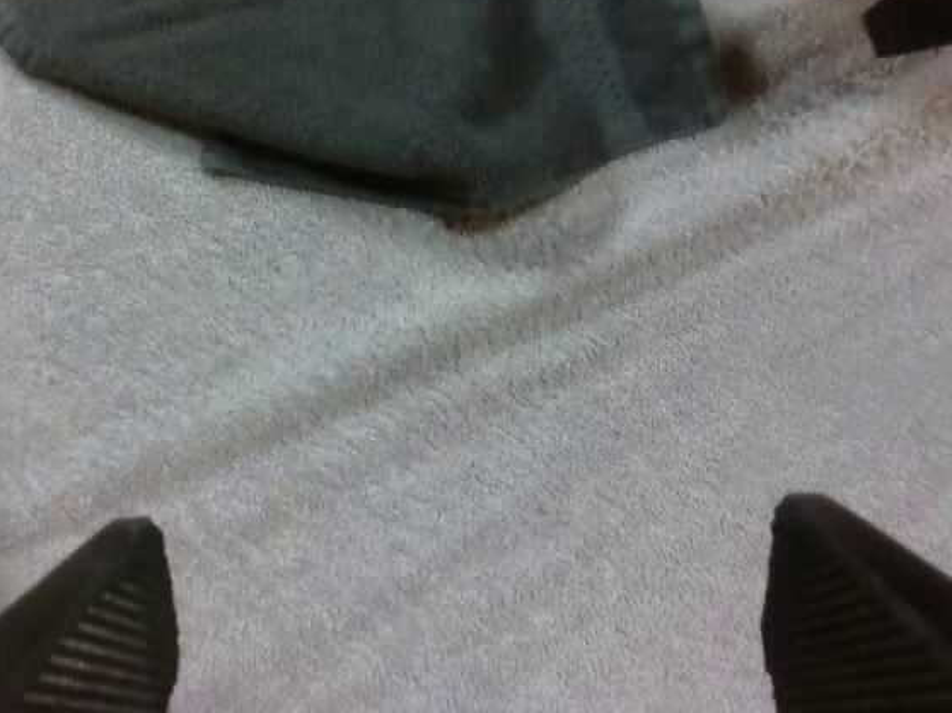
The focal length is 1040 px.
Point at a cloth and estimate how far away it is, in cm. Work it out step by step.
Position in the image: (430, 52)
Opposite edges: (11, 54), (715, 54)
Apparent size = 715 − 11 = 704 px
Physical size ≈ 29.4 cm
Distance from the camera = focal length × physical size ÷ apparent size = 1040 × 29.4 ÷ 704 = 43.4 cm
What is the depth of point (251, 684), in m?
0.339
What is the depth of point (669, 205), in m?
0.436
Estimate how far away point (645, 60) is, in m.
0.453
